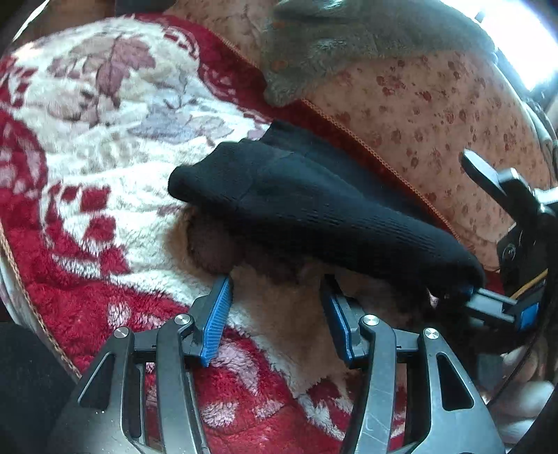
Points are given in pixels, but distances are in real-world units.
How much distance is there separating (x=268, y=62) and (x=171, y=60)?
191mm

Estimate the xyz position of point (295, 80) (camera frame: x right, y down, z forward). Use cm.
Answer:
(3.5, -27.6, 33.2)

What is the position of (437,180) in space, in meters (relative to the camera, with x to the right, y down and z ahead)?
(0.359, -0.108, 0.371)

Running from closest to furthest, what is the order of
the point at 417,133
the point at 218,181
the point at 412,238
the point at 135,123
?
the point at 412,238
the point at 218,181
the point at 135,123
the point at 417,133

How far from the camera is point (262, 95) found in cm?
35.4

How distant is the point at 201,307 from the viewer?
0.275ft

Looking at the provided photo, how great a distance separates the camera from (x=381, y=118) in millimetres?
356

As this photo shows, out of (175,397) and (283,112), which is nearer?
(175,397)

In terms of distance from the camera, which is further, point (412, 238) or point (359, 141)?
point (359, 141)

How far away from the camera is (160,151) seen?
0.580ft

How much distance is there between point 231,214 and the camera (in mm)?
108

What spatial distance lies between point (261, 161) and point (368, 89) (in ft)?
1.250

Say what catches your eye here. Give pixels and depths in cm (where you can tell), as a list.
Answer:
- floral pillow (435,115): 33.0 cm
- grey fleece garment (348,42)
- black pants (314,209): 10.0 cm

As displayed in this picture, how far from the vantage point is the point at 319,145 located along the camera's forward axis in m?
0.282

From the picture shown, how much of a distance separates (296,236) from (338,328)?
46 millimetres

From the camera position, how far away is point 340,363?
12.5cm

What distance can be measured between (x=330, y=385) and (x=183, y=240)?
0.141 metres

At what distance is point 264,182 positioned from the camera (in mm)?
114
